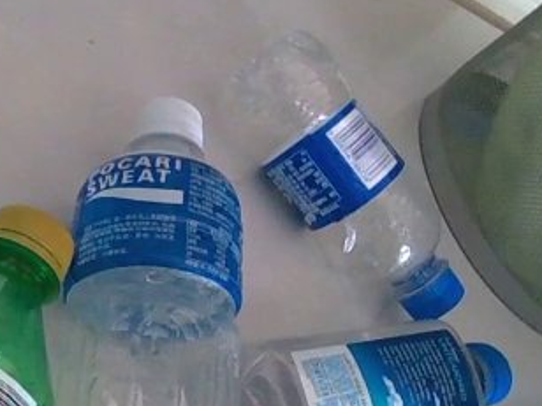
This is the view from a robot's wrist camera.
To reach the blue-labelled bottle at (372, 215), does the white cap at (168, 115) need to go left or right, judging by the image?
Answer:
right
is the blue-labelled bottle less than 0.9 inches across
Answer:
no
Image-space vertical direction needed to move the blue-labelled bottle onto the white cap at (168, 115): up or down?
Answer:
up
